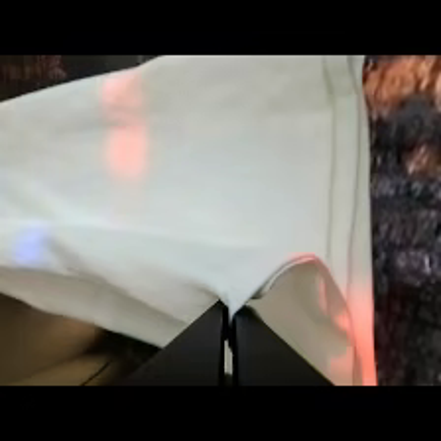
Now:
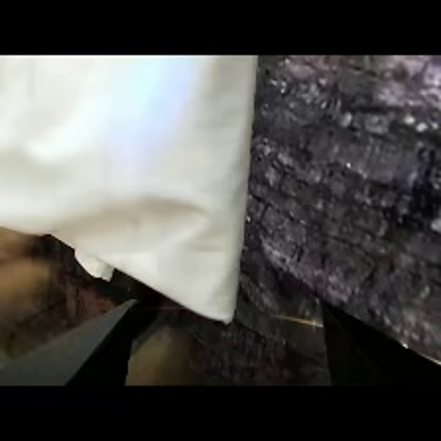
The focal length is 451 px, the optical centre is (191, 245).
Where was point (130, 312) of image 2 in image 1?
on the gripper
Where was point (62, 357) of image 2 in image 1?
on the gripper
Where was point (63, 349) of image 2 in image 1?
on the gripper
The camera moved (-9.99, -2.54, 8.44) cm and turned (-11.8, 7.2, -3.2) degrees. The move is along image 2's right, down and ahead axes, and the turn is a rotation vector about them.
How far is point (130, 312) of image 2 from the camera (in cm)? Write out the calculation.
Match in image 1: it moves with the camera, so can't triangulate
Depth by eye ~ 15.6 cm
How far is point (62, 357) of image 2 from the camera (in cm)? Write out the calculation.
Match in image 1: it moves with the camera, so can't triangulate
Depth by eye ~ 11.6 cm
